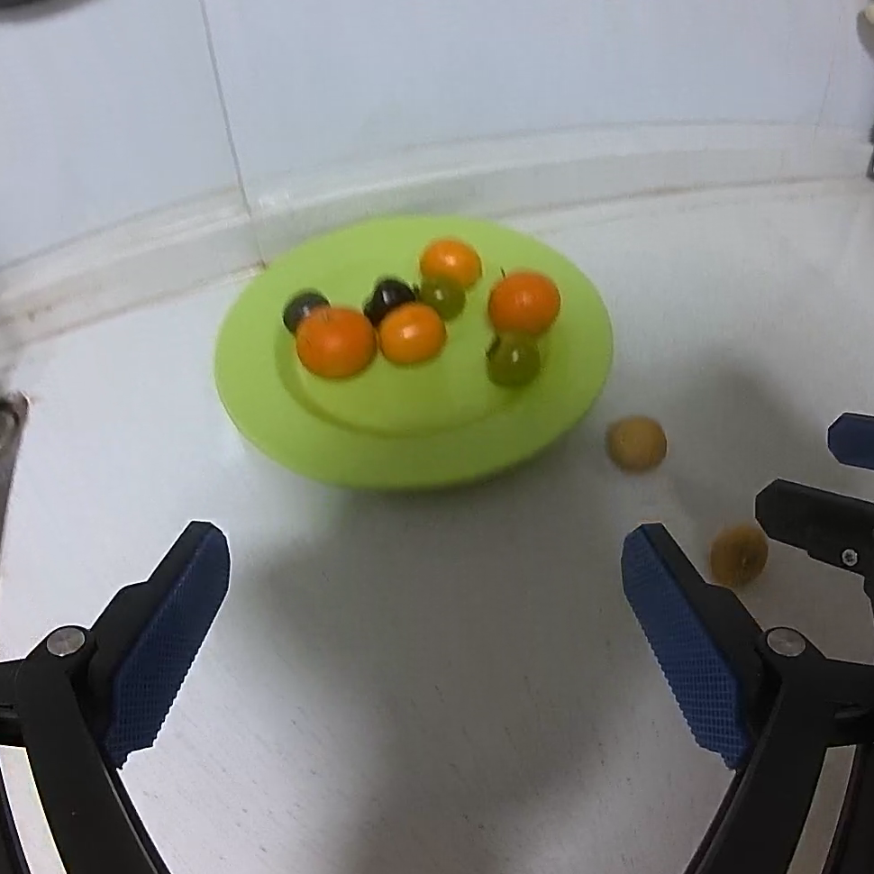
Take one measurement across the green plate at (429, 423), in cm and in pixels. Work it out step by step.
True size ≈ 21.3 cm
Edges: (216, 352), (611, 352)
Size in the image = 611 - 216 = 395 px
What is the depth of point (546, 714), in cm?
17.4
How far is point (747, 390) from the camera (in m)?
0.277
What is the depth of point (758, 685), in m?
0.060
